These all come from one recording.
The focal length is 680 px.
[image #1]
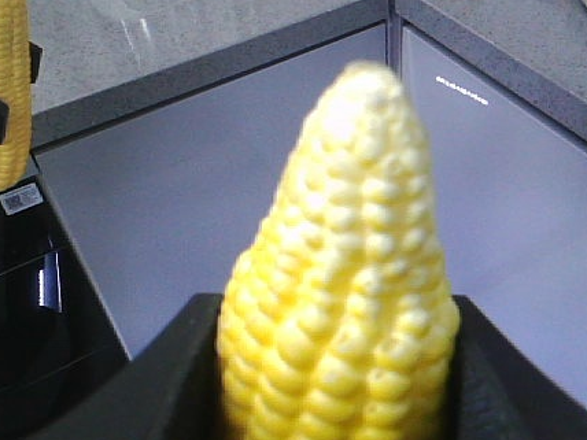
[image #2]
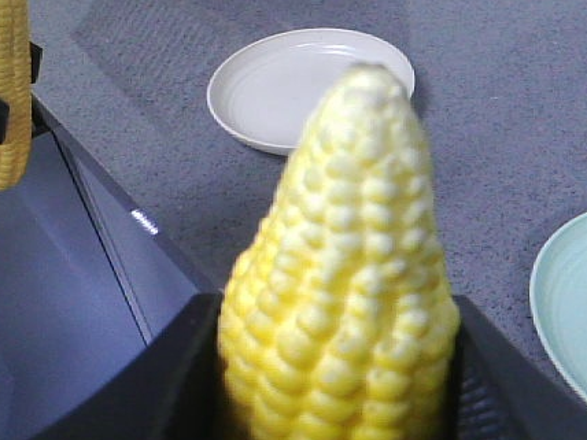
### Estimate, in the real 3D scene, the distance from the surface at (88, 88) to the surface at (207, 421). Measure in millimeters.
714

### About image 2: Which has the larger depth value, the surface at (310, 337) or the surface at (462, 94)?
surface at (462, 94)

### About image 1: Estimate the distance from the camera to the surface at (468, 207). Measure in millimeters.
903

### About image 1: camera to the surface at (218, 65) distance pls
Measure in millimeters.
794

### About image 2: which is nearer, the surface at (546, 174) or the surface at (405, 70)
surface at (546, 174)

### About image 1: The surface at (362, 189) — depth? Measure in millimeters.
80

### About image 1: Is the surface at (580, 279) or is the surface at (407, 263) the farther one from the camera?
surface at (580, 279)

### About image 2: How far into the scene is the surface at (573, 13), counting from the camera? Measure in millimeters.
726

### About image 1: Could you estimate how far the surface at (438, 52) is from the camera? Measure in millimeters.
821

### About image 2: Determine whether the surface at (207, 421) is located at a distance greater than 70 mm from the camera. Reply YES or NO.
YES

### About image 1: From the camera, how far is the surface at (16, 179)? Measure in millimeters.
335

